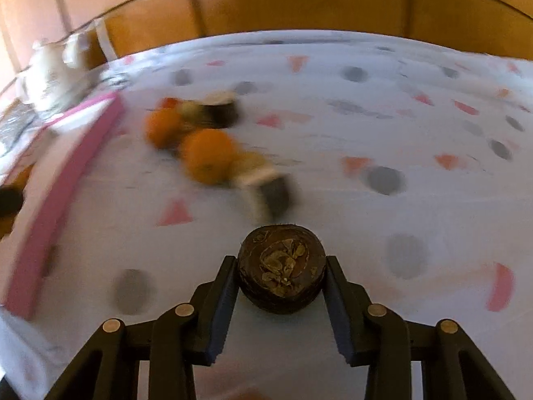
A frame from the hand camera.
If the cloth near [431, 163] were shoved to the right across the picture, would it head toward the edge or the middle?

the edge

If this photo were mirrored left to right, would the part of the cloth near [431, 163] end up on the left half?

yes

